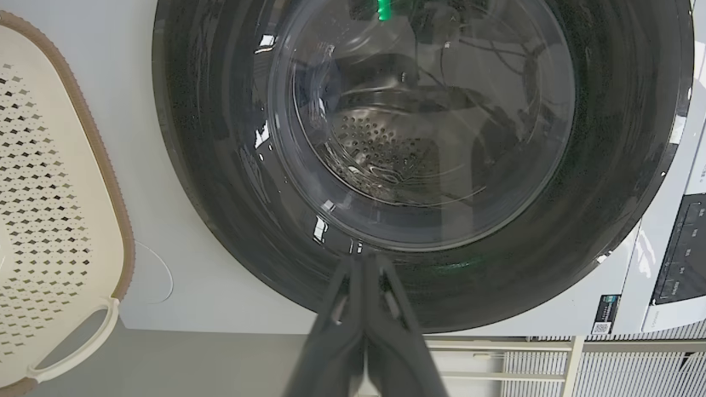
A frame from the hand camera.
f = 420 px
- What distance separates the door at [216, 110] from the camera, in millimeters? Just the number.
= 371
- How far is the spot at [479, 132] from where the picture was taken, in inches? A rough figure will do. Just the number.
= 15
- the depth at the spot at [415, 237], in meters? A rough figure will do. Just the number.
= 0.43
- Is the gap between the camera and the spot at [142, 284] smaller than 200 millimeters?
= no
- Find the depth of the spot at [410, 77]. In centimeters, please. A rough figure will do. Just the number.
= 38
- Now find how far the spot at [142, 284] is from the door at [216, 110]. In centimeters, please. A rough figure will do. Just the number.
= 29
